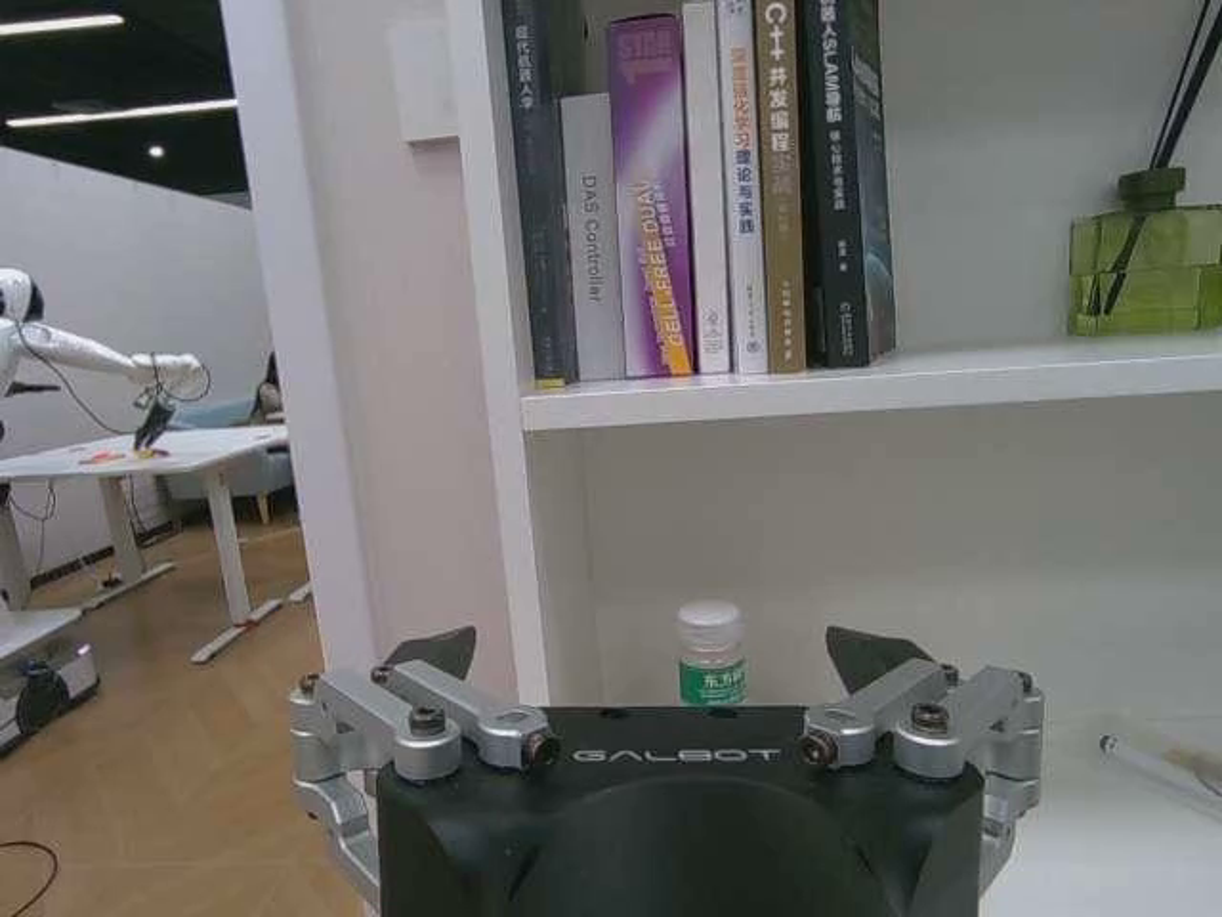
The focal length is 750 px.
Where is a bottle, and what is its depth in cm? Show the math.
Position in the image: (711, 625)
Edges: (679, 654), (741, 652)
Apparent size = √((741 − 679)² + (654 − 652)²) = 62 px
Physical size ≈ 3.7 cm
Distance = focal length × physical size / apparent size = 750 × 3.7 / 62 = 44.8 cm
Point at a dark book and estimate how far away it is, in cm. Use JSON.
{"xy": [846, 151], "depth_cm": 41.2}
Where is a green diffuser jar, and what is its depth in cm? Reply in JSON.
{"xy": [1148, 258], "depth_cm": 55.0}
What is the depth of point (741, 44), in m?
0.41
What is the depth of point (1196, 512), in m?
0.62
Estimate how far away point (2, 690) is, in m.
2.22
